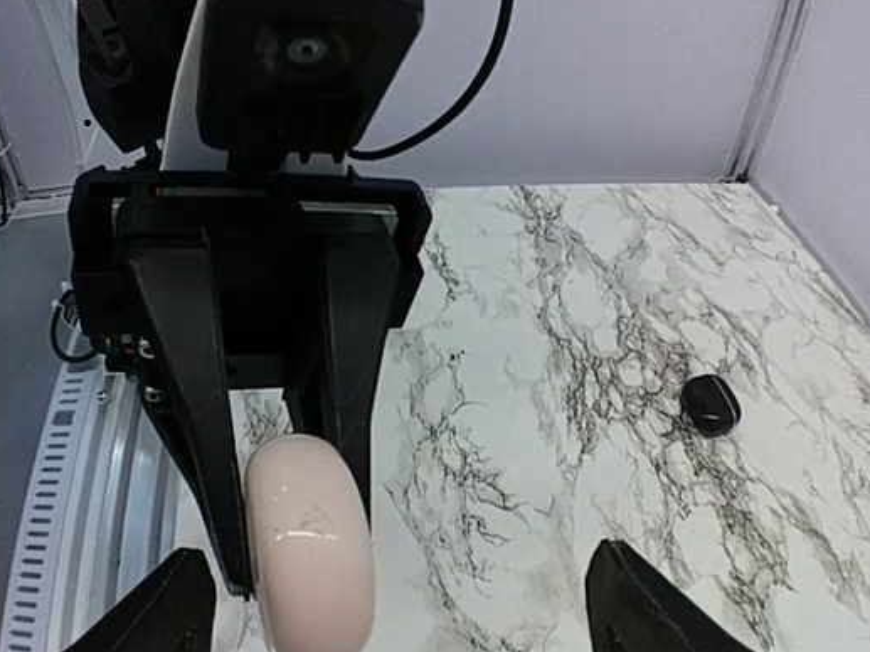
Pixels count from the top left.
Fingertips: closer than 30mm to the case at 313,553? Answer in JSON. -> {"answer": true}
